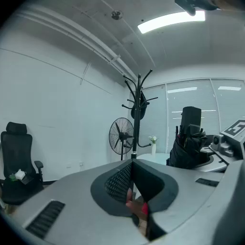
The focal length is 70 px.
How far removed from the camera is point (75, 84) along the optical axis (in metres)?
1.32

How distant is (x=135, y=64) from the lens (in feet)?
6.82

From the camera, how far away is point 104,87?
1862 mm

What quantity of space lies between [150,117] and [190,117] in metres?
1.71

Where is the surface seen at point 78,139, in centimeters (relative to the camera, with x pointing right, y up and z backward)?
(-91.6, -34.8, -140.3)

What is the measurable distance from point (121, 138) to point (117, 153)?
0.35 meters

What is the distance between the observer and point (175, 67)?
136.2cm

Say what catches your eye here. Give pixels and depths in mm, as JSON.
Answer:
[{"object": "umbrella", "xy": [189, 143], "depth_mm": 85}]

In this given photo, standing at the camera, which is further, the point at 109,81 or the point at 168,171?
the point at 109,81

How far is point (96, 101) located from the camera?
1.72m

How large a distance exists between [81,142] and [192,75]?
9.850 feet

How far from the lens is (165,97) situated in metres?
1.52

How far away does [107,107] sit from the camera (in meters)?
1.97

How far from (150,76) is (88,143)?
245.3 cm

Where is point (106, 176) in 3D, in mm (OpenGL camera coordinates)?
(-18, -53, -61)

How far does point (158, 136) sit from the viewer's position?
1.52m

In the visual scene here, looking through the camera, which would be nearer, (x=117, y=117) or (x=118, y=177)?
(x=118, y=177)

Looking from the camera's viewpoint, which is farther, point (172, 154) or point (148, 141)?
point (148, 141)
